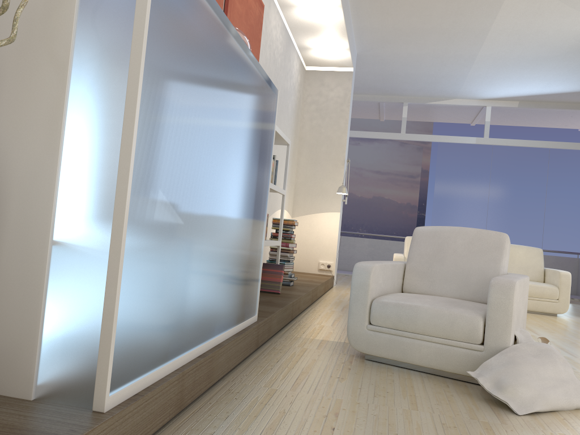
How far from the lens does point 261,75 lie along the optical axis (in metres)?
2.63

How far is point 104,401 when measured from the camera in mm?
1371

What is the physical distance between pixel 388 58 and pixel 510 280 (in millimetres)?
5939

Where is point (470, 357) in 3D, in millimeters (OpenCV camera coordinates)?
(956, 740, 2660)

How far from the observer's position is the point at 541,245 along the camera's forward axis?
30.3 ft

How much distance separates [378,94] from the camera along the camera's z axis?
979cm

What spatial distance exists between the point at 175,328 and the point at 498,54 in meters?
7.03

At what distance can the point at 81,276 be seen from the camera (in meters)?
1.41

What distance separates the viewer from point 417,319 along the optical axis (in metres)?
2.80

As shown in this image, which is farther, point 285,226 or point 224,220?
point 285,226

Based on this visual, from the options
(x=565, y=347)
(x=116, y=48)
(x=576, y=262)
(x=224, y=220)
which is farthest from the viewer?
(x=576, y=262)

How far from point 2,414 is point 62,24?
108 centimetres

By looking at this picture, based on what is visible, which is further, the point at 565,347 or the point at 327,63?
the point at 327,63

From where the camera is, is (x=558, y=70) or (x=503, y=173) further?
(x=503, y=173)

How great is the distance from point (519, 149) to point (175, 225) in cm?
906

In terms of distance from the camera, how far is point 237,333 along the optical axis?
260 centimetres

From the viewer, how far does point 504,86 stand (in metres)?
8.66

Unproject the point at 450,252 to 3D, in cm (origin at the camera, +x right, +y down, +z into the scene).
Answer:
(107, 23, 335)

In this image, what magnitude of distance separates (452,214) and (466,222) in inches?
11.3

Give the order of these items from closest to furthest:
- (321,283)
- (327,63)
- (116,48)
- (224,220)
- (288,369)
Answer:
(116,48)
(224,220)
(288,369)
(321,283)
(327,63)

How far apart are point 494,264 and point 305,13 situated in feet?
12.6

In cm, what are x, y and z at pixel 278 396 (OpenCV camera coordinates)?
(-5, 77, 216)

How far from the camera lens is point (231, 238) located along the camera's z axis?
2.38 metres
